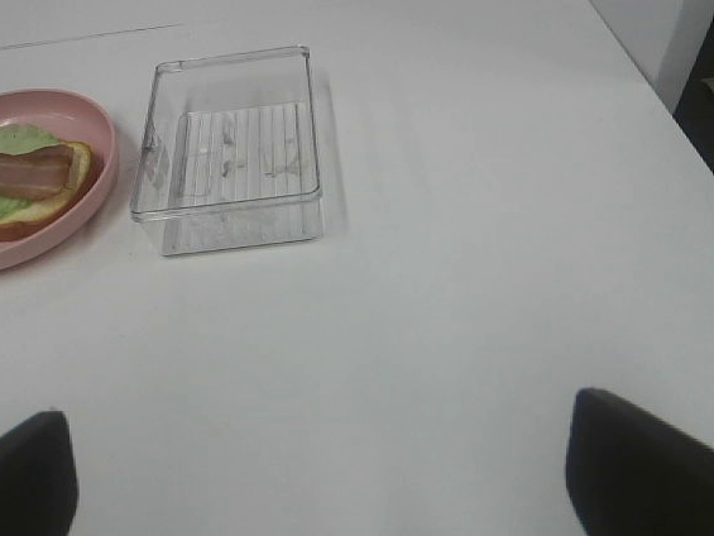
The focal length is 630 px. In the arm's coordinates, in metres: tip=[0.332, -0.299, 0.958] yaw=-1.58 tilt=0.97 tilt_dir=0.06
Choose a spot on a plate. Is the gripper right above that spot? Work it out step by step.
Plate: pixel (8, 259)
Going straight down, the gripper lands: below the picture
Offset right in the picture ≈ -0.230 m
Offset up in the picture ≈ 0.229 m
Picture right, in the arm's axes = (cos(yaw), sin(yaw)) = (cos(-1.58), sin(-1.58)) = (-0.009, -1.000)
Picture up, in the arm's axes = (-sin(yaw), cos(yaw)) = (1.000, -0.009)
Move = offset right × picture right + offset up × picture up = -0.230 × (-0.009, -1.000) + 0.229 × (1.000, -0.009) = (0.231, 0.228) m
Goal = tip + move = (0.332, -0.299) + (0.231, 0.228) = (0.563, -0.071) m
Length of the move = √(0.231² + 0.228²) = 0.325 m
Lined up (within 0.02 m)? 0.325 ≥ 0.02, so no
